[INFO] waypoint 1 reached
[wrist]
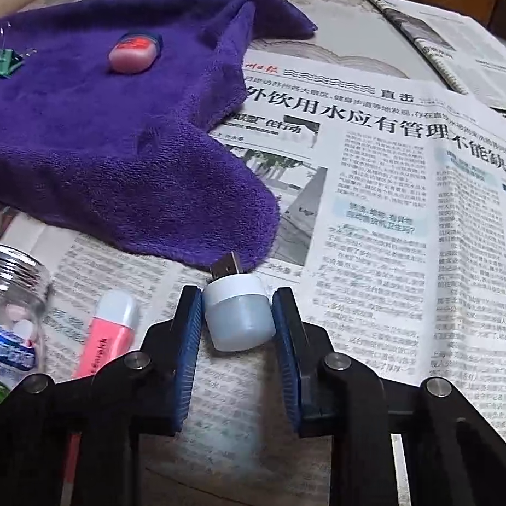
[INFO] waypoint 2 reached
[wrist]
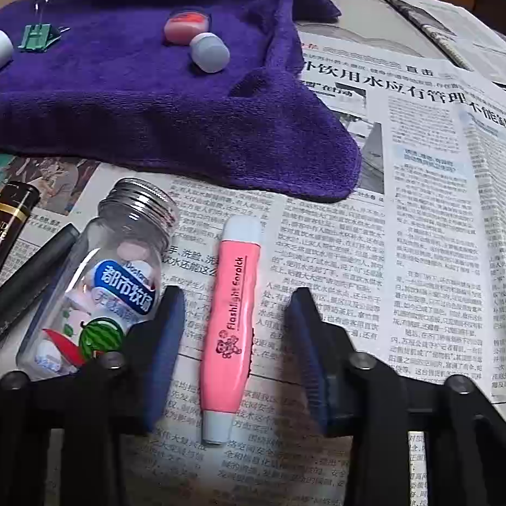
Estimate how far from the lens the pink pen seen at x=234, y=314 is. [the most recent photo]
About 11.3 cm.
